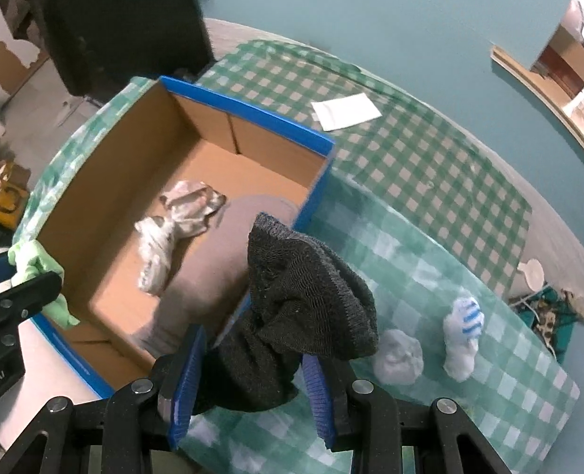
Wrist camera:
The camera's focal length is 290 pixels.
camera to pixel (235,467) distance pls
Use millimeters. 252 millimeters
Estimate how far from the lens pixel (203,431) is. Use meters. 0.265 meters
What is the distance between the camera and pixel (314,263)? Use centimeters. 8.2 centimeters
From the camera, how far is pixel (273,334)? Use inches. 3.6 inches
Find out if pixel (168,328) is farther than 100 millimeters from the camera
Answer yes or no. yes
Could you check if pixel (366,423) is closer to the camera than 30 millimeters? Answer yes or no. no
